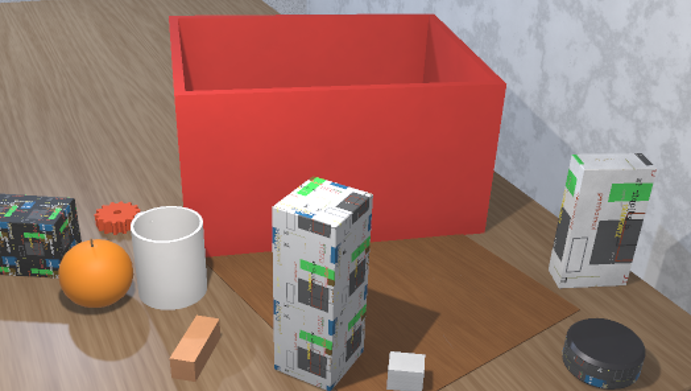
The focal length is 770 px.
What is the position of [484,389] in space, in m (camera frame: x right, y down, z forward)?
(0.146, 0.202, 0.793)

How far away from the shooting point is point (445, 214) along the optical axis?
1033 mm

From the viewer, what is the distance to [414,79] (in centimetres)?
124.5

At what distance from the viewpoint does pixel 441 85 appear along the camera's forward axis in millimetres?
941

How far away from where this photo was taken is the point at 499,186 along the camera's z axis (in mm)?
1183

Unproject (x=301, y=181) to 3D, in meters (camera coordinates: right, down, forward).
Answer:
(-0.054, -0.017, 0.962)

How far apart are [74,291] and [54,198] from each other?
15.1cm

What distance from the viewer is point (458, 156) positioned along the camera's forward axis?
992mm

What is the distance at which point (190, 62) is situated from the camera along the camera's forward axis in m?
1.158

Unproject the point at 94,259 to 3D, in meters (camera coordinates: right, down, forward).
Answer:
(-0.271, 0.070, 0.859)

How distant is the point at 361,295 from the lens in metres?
0.787

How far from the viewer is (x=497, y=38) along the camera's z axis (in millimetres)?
1467

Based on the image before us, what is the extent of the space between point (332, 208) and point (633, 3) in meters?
0.694

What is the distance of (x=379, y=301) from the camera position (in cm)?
91.6

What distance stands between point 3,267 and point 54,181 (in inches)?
9.19

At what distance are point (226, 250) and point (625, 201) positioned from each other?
0.496m
